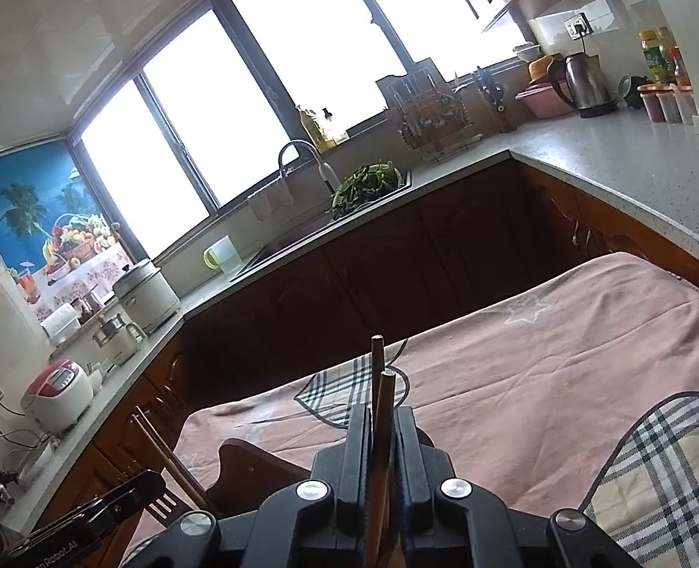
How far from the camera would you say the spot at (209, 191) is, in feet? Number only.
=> 6.8
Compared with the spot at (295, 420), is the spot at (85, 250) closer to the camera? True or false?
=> False
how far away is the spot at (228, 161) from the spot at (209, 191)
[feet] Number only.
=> 0.7
